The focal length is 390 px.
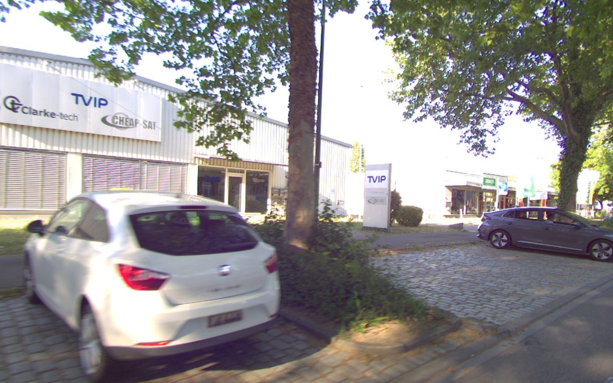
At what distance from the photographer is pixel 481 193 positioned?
45790 millimetres

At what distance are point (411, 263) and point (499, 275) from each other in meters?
1.75

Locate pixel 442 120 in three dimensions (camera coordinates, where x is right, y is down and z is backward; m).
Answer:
(6.28, -3.17, -18.88)

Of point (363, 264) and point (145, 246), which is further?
point (363, 264)

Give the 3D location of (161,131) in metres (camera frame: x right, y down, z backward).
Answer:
(-6.70, -2.66, -17.80)

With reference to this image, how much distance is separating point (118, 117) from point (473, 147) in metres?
16.9

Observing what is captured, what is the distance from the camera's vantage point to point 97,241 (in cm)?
310

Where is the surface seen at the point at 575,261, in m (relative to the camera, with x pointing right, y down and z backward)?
(7.06, 1.79, -10.78)

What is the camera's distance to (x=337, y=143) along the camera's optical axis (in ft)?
86.4

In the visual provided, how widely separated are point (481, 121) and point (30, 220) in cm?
1908

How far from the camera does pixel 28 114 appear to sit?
46.6 feet

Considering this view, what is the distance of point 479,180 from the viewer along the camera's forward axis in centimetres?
3665

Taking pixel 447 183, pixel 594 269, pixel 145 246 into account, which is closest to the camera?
pixel 145 246

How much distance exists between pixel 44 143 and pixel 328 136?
16.0 metres

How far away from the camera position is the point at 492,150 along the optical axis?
20.0 meters

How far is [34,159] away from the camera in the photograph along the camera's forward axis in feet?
47.3

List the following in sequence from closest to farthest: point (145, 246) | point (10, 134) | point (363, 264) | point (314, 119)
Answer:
point (145, 246) < point (314, 119) < point (363, 264) < point (10, 134)

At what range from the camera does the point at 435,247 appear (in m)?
12.1

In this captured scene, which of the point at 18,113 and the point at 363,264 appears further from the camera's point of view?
the point at 18,113

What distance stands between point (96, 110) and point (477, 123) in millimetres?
16994

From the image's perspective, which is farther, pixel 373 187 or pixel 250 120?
pixel 373 187

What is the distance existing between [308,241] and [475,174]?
38.9 meters

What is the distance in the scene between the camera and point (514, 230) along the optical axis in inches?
523
